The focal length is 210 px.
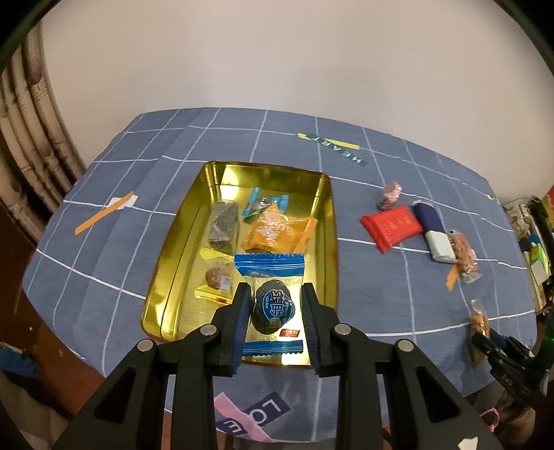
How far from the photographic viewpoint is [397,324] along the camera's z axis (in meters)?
0.21

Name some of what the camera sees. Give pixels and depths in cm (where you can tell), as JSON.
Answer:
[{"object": "blue-wrapped dark snack", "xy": [272, 306], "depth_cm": 10.9}, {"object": "dark bar", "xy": [224, 226], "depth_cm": 23.2}, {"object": "gold tin", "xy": [166, 249], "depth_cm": 20.3}, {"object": "clear-wrapped round sweet", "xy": [216, 279]}, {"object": "curtain", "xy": [24, 145]}, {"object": "orange packet", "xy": [277, 230], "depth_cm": 23.7}]

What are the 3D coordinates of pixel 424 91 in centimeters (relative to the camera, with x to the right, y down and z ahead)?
(36.9, -35.9, 34.2)

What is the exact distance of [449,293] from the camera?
0.23 m

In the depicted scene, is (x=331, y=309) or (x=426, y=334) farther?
(x=426, y=334)

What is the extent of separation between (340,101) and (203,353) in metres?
0.55

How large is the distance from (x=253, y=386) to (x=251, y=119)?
19.72 inches

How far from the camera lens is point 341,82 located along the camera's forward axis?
39.0 centimetres

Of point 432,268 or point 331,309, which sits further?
point 432,268

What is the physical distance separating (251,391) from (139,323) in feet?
0.48

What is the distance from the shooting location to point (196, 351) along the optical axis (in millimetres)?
64

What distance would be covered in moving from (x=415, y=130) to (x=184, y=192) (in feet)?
1.92

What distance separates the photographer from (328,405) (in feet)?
0.53

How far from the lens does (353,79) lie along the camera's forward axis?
37.7cm

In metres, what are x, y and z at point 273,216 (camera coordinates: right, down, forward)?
(-0.003, -0.021, 0.241)

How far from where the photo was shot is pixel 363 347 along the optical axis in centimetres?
6.4

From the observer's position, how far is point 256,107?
1.567ft

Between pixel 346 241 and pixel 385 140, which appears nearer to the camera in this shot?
pixel 346 241
